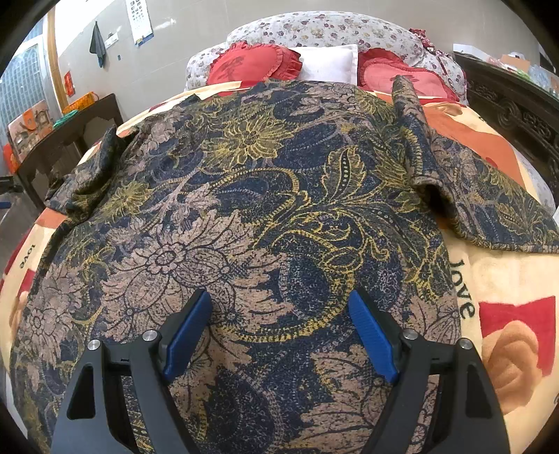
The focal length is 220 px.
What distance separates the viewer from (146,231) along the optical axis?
0.166 m

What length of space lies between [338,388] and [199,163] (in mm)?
232

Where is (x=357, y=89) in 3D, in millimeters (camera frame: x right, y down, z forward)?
(106, -199, 232)

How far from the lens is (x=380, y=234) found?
0.132 metres

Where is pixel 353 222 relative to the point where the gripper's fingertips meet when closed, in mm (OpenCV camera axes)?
(48, -44, 11)

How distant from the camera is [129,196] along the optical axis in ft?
0.692

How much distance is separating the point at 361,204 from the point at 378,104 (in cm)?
17.5

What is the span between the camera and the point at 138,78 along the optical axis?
3.307 feet

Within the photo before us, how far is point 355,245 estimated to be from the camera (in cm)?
13.0

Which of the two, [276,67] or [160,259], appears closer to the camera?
[160,259]

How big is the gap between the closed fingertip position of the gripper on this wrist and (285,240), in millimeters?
34

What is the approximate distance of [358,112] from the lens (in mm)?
203

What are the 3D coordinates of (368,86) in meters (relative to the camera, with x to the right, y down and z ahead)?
(0.325, -0.543, 0.605)

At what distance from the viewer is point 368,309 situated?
0.282 feet

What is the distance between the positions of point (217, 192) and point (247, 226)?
0.171ft

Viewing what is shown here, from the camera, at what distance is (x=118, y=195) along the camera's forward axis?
0.216 metres

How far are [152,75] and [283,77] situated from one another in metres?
1.209

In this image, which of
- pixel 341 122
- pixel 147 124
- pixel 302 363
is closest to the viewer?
pixel 302 363

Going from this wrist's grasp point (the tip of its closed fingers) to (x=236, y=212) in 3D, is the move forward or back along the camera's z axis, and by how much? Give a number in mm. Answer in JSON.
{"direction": "forward", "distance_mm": 30}

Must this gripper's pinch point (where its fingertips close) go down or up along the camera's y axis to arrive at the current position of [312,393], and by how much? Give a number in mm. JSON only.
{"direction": "down", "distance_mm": 37}

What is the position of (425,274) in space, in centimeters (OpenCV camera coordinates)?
(9.2, 2.6, 11.2)

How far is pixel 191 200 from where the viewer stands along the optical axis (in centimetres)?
18.0

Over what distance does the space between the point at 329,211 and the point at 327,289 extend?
59 millimetres

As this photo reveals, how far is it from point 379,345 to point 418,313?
0.050 metres

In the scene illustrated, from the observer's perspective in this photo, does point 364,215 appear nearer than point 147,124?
Yes

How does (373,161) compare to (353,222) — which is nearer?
(353,222)

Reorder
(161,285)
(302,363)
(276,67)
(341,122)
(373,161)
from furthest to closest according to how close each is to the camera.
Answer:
1. (276,67)
2. (341,122)
3. (373,161)
4. (161,285)
5. (302,363)
